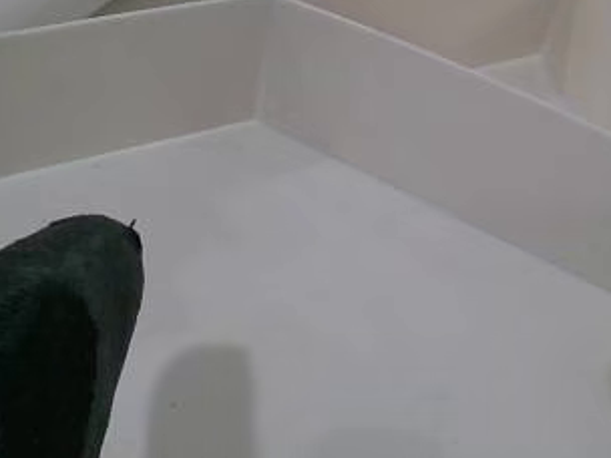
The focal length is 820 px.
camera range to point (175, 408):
141 millimeters
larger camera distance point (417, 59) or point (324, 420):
point (417, 59)
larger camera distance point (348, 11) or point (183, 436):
point (348, 11)
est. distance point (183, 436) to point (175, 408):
5 millimeters
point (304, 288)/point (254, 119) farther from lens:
point (254, 119)
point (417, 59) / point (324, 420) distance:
73 millimeters
